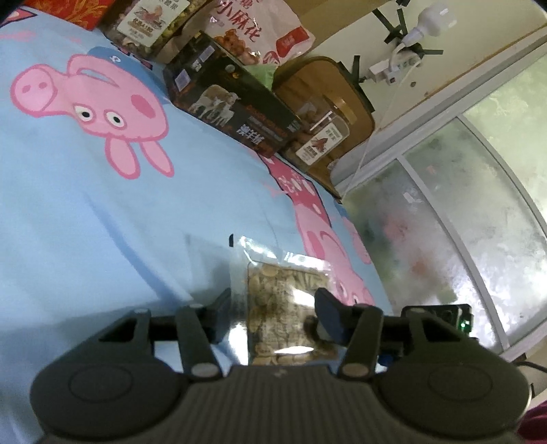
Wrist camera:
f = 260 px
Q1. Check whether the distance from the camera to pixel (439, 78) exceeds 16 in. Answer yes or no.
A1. yes

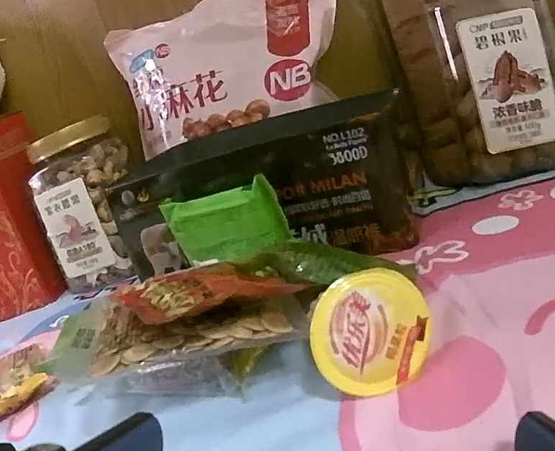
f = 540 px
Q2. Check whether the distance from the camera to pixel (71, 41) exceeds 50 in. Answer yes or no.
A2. no

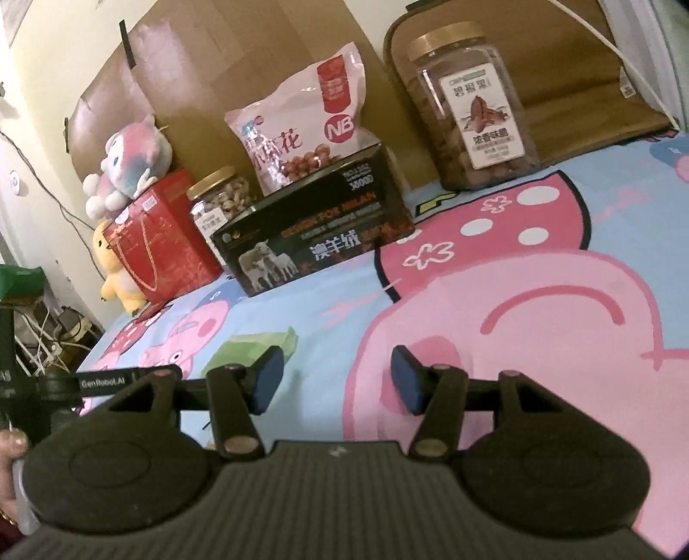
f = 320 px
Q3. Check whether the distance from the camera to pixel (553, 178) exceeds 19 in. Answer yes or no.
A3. no

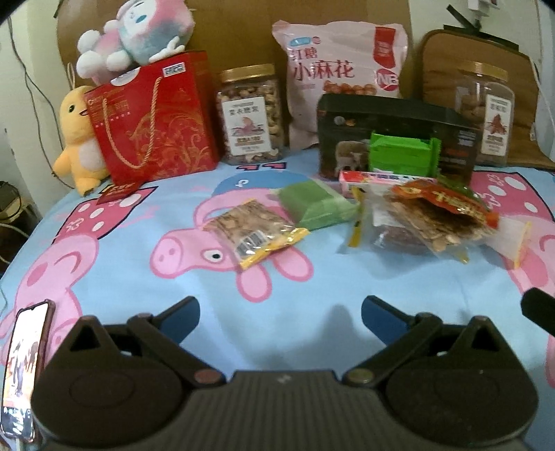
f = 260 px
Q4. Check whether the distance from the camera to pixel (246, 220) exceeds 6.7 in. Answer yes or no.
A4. yes

